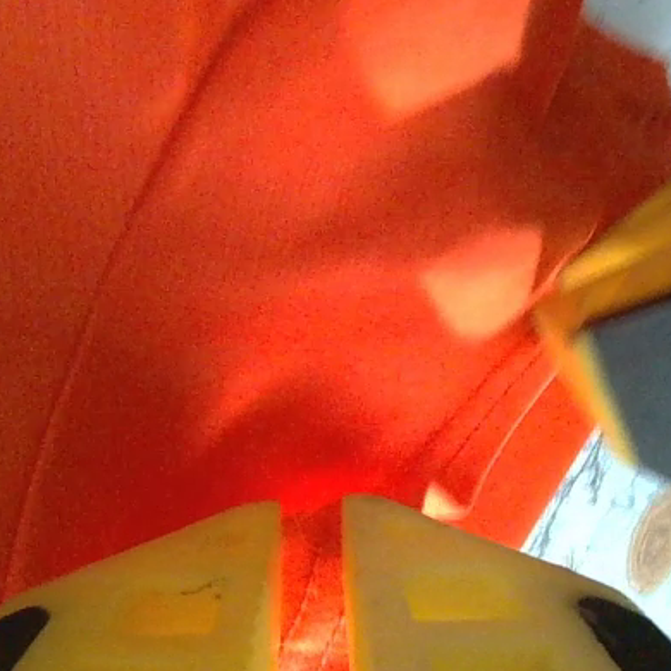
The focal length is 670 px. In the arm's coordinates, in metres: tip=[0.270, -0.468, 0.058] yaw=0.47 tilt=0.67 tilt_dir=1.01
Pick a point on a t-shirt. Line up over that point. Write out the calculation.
T-shirt: pixel (4, 217)
Going straight down, the gripper lands at: (221, 467)
Offset right in the image ≈ -0.031 m
Offset up in the image ≈ 0.045 m
Image right, in the arm's axes = (cos(yaw), sin(yaw)) = (cos(0.47), sin(0.47)) = (0.892, 0.453)
Image up, in the arm's axes = (-sin(yaw), cos(yaw)) = (-0.453, 0.892)
Move = offset right × image right + offset up × image up = -0.031 × (0.892, 0.453) + 0.045 × (-0.453, 0.892) = (-0.048, 0.026) m
New position = tip + move = (0.270, -0.468) + (-0.048, 0.026) = (0.222, -0.442) m
Length of the move = √((-0.048)² + 0.026²) = 0.055 m
Already lined up (within 0.02 m)? 0.055 ≥ 0.02, so no
